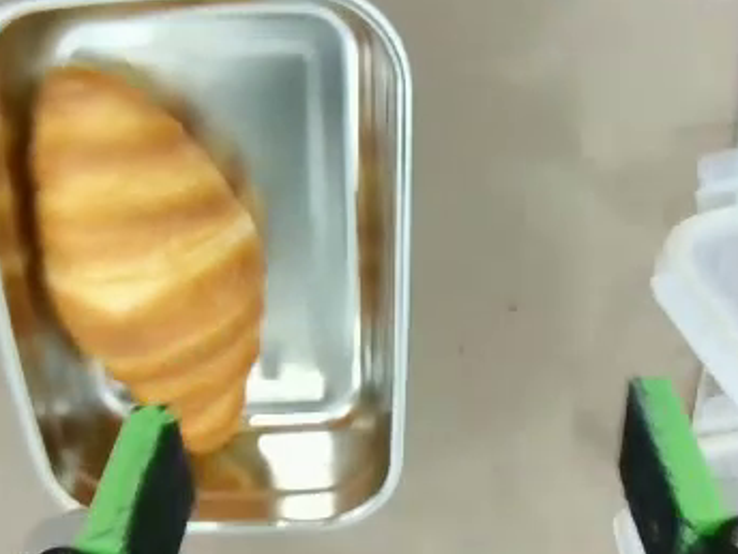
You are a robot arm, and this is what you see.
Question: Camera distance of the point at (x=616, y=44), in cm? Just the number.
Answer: 26.1

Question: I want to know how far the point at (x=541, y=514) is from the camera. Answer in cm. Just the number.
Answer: 33.6

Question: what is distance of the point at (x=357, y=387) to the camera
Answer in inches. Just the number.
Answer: 12.0

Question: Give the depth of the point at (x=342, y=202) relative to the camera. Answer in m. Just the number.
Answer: 0.275

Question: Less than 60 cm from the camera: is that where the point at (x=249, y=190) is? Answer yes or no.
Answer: yes

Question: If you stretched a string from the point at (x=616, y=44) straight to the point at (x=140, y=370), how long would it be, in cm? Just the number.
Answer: 19.8

